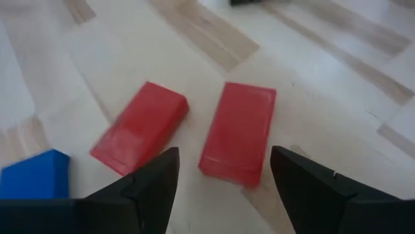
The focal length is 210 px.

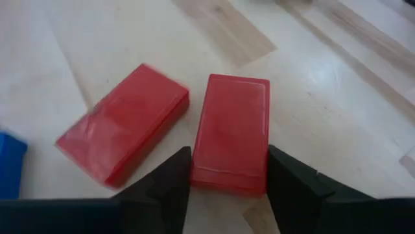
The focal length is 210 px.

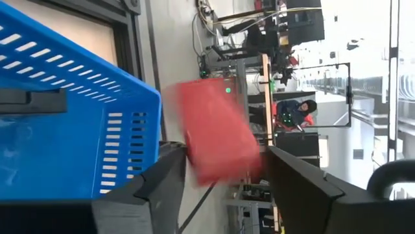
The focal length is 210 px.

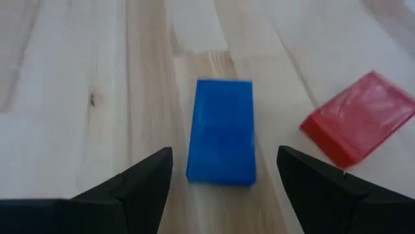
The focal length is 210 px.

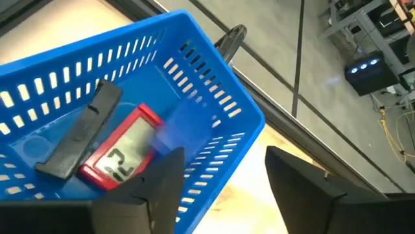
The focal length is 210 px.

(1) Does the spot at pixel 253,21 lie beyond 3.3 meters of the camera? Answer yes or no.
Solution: No.
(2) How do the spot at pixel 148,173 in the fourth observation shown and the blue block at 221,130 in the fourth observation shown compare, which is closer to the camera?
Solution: spot at pixel 148,173 in the fourth observation shown
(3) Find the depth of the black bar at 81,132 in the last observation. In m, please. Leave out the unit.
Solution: 0.116
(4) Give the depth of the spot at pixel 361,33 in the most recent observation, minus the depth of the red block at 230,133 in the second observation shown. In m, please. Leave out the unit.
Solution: 2.877
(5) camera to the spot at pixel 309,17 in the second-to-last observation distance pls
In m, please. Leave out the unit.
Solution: 0.186
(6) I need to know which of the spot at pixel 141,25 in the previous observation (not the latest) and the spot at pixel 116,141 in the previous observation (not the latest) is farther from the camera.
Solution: spot at pixel 141,25 in the previous observation (not the latest)
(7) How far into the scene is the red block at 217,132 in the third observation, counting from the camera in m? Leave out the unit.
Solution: 0.110
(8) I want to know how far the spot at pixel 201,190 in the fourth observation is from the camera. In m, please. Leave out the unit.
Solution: 0.114
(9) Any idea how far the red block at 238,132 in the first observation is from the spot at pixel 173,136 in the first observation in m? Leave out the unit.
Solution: 0.046
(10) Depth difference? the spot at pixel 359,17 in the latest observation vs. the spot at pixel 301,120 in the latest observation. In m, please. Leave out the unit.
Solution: 0.776
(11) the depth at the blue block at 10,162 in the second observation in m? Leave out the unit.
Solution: 0.095
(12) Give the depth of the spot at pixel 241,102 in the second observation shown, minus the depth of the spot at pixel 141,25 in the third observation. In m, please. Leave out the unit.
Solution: -1.553
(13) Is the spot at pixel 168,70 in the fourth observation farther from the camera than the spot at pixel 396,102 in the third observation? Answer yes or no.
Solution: No.
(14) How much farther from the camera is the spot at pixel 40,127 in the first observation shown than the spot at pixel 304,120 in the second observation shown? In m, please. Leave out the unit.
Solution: 0.039
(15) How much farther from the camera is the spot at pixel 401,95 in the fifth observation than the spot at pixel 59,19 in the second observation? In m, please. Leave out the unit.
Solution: 3.584
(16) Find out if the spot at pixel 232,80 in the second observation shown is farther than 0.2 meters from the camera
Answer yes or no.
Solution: No.
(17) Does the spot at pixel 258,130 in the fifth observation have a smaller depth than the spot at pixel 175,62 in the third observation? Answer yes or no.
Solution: Yes.
